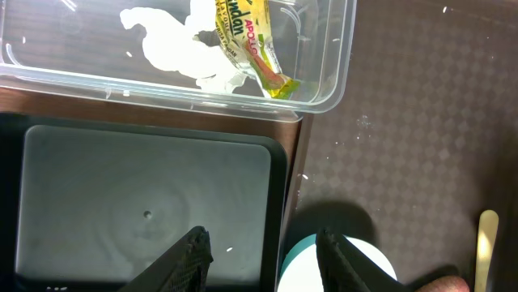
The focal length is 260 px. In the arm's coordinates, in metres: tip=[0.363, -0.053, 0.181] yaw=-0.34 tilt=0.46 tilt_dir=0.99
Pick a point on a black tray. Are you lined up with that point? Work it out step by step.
Black tray: pixel (14, 122)
Spot straight below the gripper: (239, 175)
Gap right in the picture ≈ -0.206 m
Gap up in the picture ≈ 0.051 m
Picture right, in the arm's axes = (cos(yaw), sin(yaw)) = (cos(-0.34), sin(-0.34)) = (0.943, -0.333)
Picture up, in the arm's axes = (-sin(yaw), cos(yaw)) = (0.333, 0.943)
Move = gap right × picture right + gap up × picture up = -0.206 × (0.943, -0.333) + 0.051 × (0.333, 0.943) = (-0.177, 0.117) m
Goal = tip + move = (0.363, -0.053) + (-0.177, 0.117) = (0.186, 0.064) m
Distance to move = √((-0.177)² + 0.117²) = 0.212 m
Lined up (within 0.02 m)? 0.212 ≥ 0.02, so no
